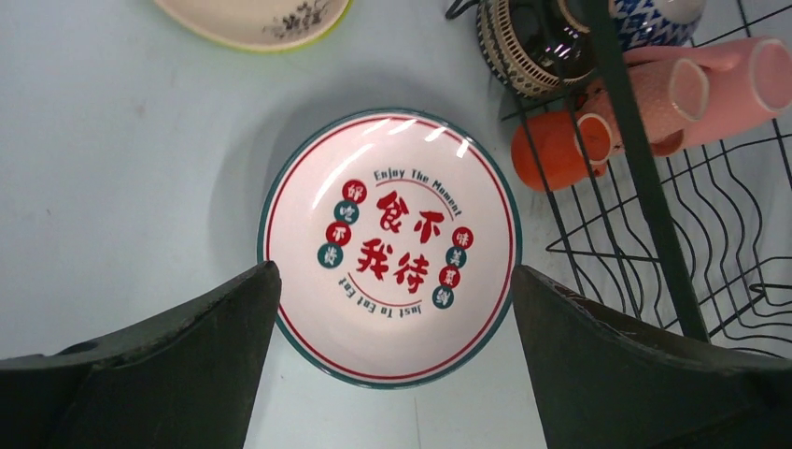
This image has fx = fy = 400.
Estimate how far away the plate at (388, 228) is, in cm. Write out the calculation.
True size ≈ 19.8 cm
Edges: (351, 116), (431, 380)
Apparent size = √((431 − 351)² + (380 − 116)²) = 276 px
Distance = focal length × true size / apparent size = 400 × 19.8 / 276 = 28.7 cm
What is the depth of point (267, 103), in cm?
29.1
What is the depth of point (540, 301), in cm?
11.9
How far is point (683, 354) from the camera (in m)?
0.07
